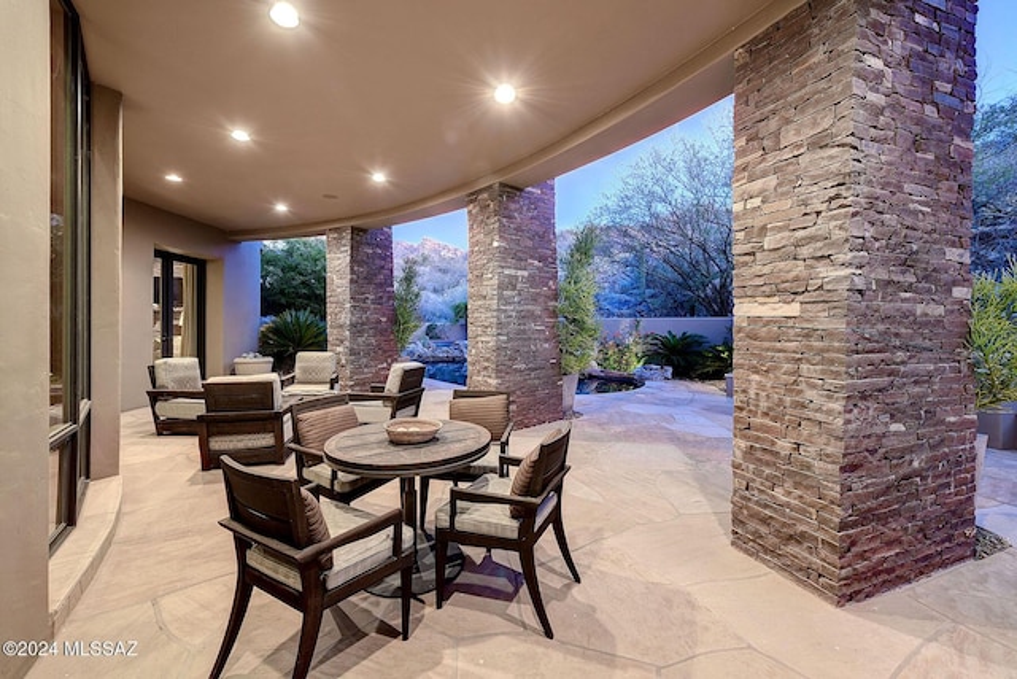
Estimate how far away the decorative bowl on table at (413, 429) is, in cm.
235.4
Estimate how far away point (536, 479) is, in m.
1.921
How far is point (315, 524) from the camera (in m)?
1.535
